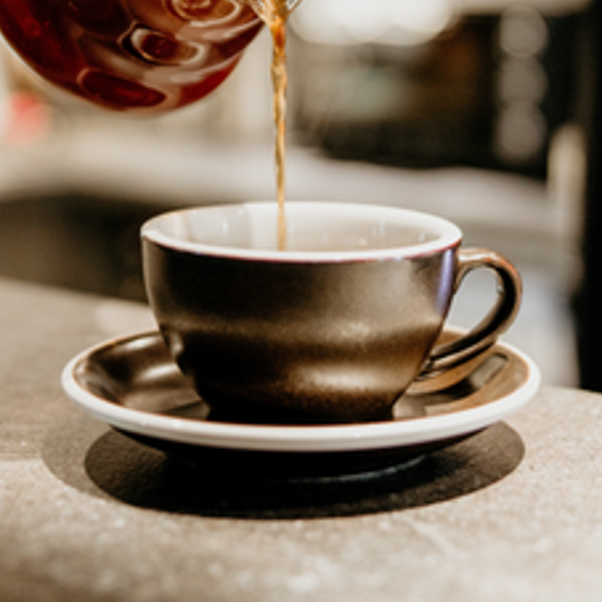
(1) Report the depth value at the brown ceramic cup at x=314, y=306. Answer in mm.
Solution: The camera sees the brown ceramic cup at x=314, y=306 at a depth of 528 millimeters.
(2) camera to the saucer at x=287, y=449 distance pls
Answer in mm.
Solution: The image puts the saucer at x=287, y=449 at a depth of 508 millimeters.
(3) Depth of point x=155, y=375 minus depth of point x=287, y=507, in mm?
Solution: The distance from the camera to point x=155, y=375 exceeds that to point x=287, y=507 by 93 millimeters.
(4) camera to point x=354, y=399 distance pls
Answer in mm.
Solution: The image puts point x=354, y=399 at a depth of 542 millimeters.
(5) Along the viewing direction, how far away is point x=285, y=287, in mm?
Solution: The camera sees point x=285, y=287 at a depth of 528 millimeters.
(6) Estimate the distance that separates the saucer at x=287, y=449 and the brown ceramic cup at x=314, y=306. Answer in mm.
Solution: The distance of the saucer at x=287, y=449 from the brown ceramic cup at x=314, y=306 is about 42 millimeters.
